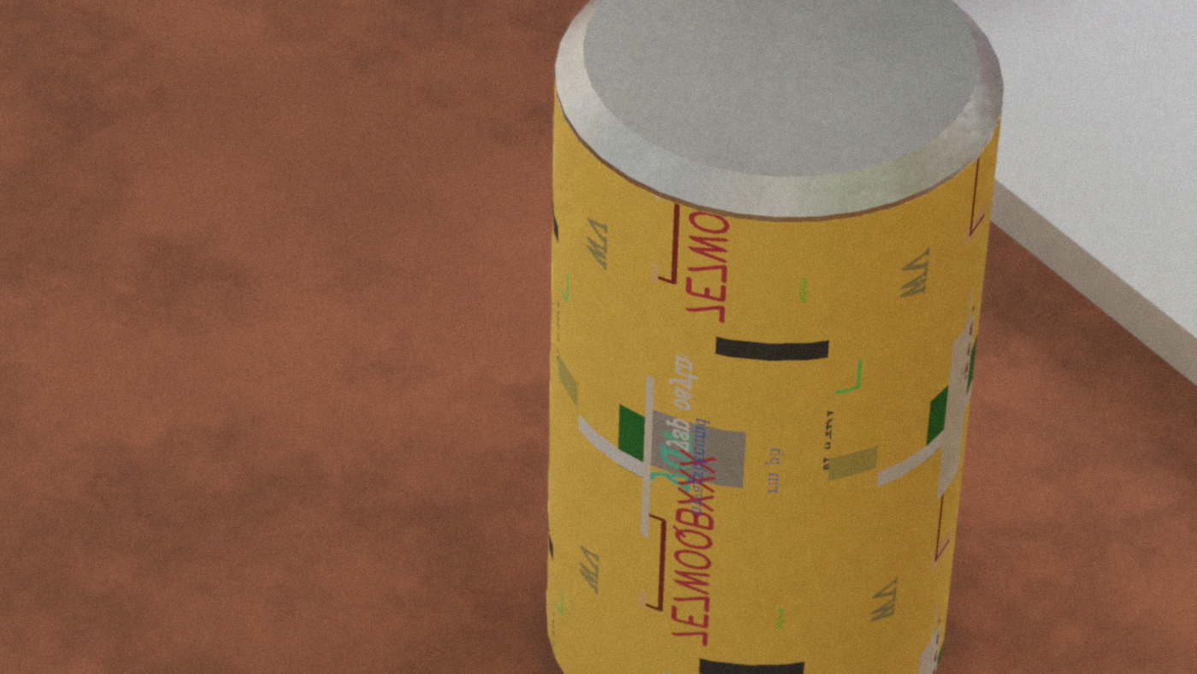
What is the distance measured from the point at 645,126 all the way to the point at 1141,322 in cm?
17.8

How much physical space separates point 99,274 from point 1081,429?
0.182 meters

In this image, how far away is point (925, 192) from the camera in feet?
1.818

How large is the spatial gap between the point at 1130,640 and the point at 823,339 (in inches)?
4.57

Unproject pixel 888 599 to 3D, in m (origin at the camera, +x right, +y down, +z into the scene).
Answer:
(0.045, 0.041, 0.608)

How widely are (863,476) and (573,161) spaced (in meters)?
0.066

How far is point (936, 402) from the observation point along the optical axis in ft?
1.927

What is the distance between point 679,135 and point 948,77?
0.042 m

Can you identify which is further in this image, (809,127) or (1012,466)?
(1012,466)

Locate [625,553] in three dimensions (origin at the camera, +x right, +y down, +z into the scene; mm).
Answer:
(4, 34, 603)

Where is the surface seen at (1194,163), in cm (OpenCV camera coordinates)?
(11.2, -3.3, 73.3)

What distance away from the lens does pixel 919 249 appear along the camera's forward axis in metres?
0.561

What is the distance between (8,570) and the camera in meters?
0.660

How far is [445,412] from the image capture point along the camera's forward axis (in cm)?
69.2

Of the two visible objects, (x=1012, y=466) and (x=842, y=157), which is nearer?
(x=842, y=157)

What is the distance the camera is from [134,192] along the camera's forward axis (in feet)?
2.416

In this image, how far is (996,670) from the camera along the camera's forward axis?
25.45 inches

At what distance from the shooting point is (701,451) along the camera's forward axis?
58.0 cm

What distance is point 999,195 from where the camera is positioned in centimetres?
72.9

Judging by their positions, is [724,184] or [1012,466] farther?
[1012,466]

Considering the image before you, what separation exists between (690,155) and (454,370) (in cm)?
15.6
